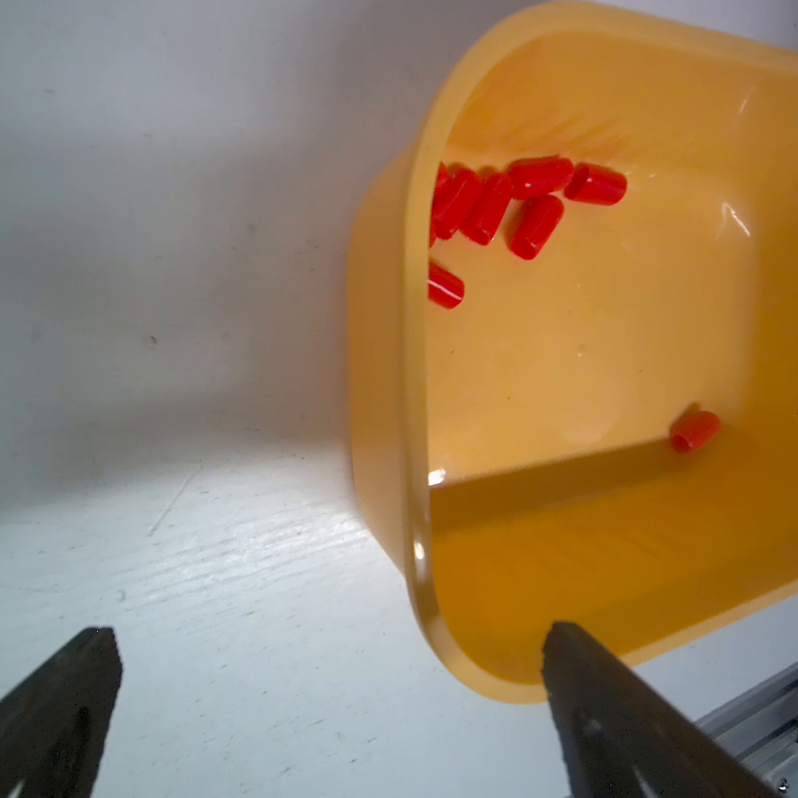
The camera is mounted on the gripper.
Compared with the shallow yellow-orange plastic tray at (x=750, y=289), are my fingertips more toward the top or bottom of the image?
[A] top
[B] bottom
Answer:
[B] bottom
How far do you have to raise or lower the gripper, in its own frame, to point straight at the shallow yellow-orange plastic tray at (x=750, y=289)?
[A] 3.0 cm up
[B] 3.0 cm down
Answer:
[A] 3.0 cm up
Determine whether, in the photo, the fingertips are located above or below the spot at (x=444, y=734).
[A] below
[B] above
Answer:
[B] above
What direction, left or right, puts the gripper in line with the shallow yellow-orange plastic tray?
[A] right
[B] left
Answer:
[A] right
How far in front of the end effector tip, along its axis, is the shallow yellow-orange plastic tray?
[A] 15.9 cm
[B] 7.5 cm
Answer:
[A] 15.9 cm
